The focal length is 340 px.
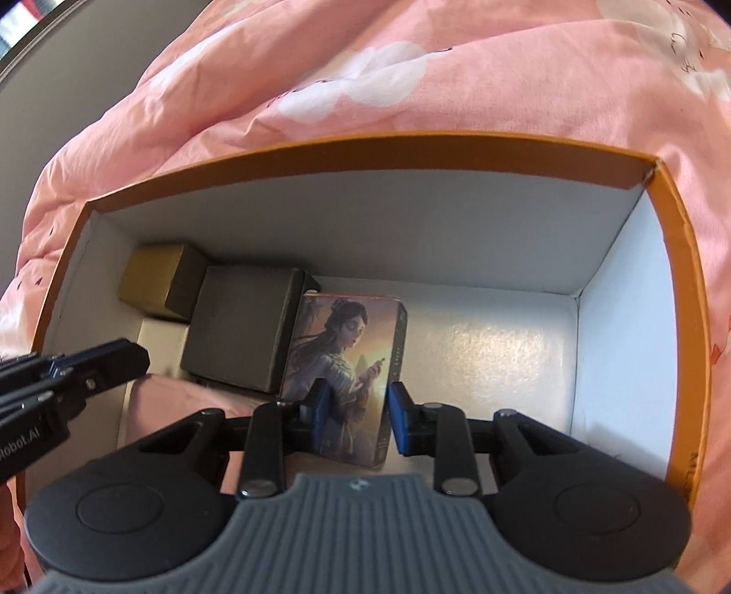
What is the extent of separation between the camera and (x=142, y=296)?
0.629 ft

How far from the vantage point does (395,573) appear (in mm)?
37

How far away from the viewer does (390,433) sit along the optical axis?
0.563ft

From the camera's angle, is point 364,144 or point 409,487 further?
point 364,144

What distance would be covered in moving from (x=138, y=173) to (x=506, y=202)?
378mm

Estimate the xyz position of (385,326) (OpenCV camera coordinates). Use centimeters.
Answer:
(1.3, 1.0, 17.7)

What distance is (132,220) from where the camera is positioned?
0.179m

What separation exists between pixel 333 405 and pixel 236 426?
85mm

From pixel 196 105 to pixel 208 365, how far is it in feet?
0.853

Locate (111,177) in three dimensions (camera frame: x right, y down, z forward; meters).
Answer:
(-0.297, -0.155, 0.308)

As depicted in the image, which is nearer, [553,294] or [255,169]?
[255,169]

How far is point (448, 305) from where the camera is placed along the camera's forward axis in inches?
7.58

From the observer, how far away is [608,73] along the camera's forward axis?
0.452ft

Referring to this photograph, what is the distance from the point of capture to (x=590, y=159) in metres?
0.081

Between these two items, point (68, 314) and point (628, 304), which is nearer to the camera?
point (628, 304)

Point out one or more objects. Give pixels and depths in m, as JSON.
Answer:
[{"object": "orange cardboard box", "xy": [366, 149], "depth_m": 0.105}, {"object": "gold box", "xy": [158, 279], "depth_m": 0.192}, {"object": "grey box", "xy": [242, 329], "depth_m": 0.190}, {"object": "painted woman", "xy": [347, 344], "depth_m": 0.180}]

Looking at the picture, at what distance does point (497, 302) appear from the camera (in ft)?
0.604

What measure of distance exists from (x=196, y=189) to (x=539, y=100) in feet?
0.643
